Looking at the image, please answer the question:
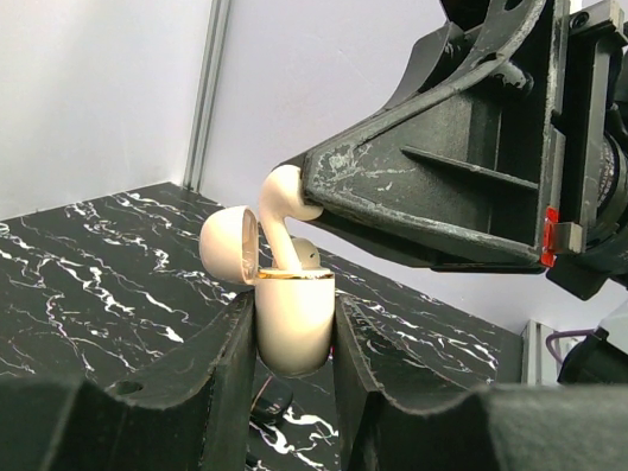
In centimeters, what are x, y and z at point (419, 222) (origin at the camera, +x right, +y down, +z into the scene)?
(3.0, -0.4, 13.5)

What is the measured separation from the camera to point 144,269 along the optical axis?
0.635m

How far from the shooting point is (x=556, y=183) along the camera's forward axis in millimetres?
159

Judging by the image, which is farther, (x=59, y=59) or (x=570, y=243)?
(x=59, y=59)

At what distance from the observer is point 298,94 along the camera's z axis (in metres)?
0.871

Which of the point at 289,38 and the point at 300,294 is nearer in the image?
the point at 300,294

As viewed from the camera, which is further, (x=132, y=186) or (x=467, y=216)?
(x=132, y=186)

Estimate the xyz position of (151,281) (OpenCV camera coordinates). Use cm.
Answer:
(-22.0, 6.3, 61.6)

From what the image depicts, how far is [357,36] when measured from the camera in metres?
0.799

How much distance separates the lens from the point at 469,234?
0.140m

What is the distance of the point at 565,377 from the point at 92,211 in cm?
71.2

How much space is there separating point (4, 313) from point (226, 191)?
0.565m

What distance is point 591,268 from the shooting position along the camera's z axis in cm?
23.7

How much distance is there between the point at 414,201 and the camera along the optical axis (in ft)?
0.459

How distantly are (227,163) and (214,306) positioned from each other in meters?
0.452

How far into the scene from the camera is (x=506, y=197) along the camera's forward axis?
157mm

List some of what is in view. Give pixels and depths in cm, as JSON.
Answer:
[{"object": "charging case", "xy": [295, 330], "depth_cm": 12.0}]
